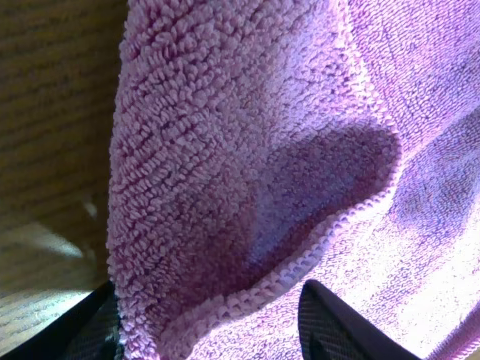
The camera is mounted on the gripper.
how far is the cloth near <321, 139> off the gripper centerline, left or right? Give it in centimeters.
3 cm right.
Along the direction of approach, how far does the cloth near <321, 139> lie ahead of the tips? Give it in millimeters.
Approx. 17 mm.
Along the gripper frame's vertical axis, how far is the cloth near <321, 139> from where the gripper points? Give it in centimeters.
4 cm up.
